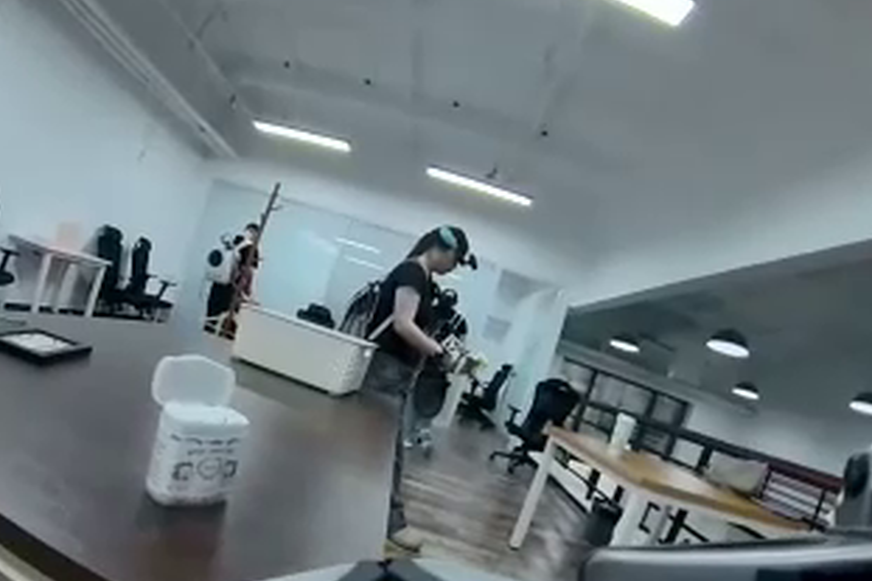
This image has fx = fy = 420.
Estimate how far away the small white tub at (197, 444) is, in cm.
33.4
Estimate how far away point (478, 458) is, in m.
4.31
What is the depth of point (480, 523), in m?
2.60
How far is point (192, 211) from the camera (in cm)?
547.7
